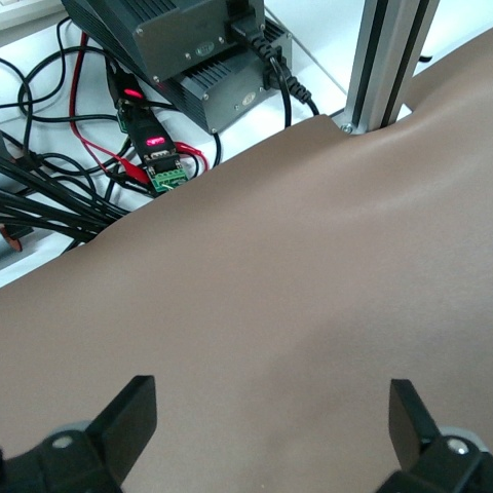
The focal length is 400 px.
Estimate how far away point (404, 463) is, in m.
0.13
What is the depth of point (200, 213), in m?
0.36
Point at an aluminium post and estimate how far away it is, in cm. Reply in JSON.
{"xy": [382, 62], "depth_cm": 31.4}
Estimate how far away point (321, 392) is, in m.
0.30
